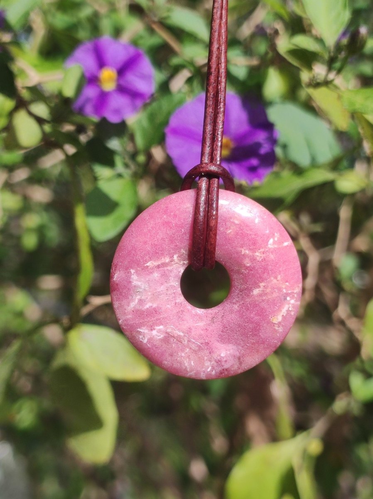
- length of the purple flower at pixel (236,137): 29 millimetres
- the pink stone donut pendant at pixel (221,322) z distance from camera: 134 millimetres
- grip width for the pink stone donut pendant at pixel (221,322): 39 millimetres
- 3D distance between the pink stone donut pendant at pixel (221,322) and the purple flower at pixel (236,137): 60 millimetres
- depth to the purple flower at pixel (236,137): 173 millimetres
